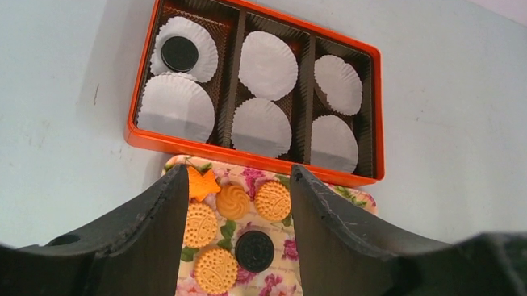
(1) If both were equally far from the lens, would the black cookie at (253, 246) block more of the view behind it than the orange box at (229, 16)?
Solution: no
(2) Which would more easily pass through a narrow gap, the orange box at (229, 16) or the black cookie at (253, 246)?
Solution: the black cookie
(3) Reading the picture upward from its lower edge, which comes last, the paper cup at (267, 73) or the orange cookie at (215, 270)?
Solution: the paper cup
(4) With image rows numbered from the top starting at zero, is the row number of the orange cookie at (215, 270) larger than that of the paper cup?
Solution: yes
